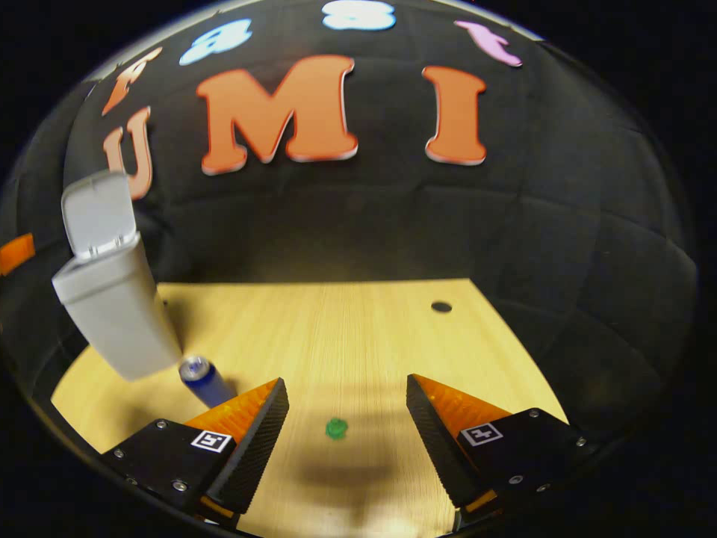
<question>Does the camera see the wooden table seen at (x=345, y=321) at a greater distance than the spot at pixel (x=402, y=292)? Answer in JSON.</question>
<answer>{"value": false}</answer>
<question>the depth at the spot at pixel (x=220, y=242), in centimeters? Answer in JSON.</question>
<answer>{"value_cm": 48.2}</answer>
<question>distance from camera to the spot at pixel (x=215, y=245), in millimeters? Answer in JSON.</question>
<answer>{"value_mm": 485}</answer>
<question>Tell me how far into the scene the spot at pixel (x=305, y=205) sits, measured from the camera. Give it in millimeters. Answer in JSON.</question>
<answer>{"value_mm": 449}</answer>
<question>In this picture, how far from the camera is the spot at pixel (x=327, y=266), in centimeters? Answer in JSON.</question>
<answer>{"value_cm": 54.2}</answer>
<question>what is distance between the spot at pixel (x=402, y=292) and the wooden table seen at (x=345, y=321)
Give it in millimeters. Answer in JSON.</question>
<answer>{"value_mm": 162}</answer>
